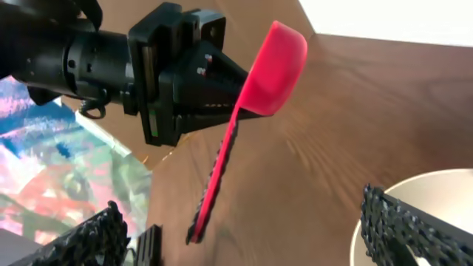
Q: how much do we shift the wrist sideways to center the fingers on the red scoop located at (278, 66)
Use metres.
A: right: 0.026
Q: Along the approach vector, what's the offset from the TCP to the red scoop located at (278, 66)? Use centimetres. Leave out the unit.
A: 7.8
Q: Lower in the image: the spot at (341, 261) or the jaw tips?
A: the spot at (341, 261)
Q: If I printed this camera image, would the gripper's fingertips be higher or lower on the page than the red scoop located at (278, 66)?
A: lower
